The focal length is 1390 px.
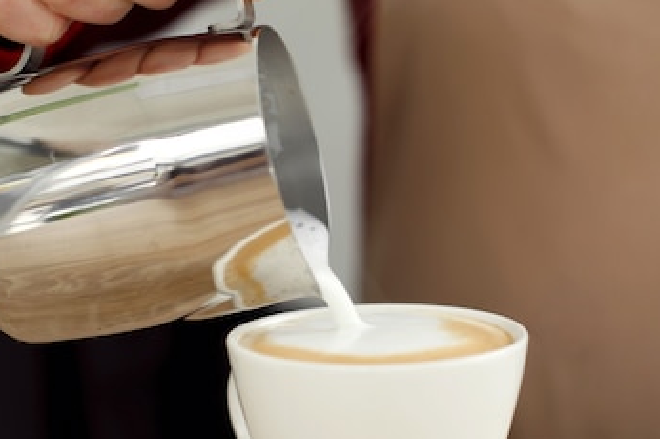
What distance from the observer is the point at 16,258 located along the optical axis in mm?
617

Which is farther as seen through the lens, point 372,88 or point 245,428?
point 372,88

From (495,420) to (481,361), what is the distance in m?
0.04

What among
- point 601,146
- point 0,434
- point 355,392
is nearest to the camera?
point 355,392

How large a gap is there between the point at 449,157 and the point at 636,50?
16cm

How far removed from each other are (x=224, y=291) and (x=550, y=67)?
1.62 feet

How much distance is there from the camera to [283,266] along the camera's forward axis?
23.5 inches

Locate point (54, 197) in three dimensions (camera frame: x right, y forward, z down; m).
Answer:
(-0.12, 0.60, -0.01)

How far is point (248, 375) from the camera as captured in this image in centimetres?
58

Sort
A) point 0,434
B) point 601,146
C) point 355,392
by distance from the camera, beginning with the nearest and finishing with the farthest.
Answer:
1. point 355,392
2. point 601,146
3. point 0,434

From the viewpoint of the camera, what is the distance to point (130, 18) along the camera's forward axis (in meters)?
1.19

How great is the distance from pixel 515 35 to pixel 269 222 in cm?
50

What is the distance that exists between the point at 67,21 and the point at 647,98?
47 centimetres

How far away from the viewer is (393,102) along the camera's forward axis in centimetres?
112

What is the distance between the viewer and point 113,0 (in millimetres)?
685

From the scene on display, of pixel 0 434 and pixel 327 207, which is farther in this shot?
pixel 0 434

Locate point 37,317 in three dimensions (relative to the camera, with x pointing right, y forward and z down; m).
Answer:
(-0.13, 0.64, 0.04)

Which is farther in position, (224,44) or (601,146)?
(601,146)

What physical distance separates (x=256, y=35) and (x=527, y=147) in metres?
0.47

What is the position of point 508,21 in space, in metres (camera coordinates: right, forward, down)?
(0.13, 1.04, -0.15)

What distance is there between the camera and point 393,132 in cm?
112

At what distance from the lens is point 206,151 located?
58 cm

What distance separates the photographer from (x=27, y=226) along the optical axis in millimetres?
611
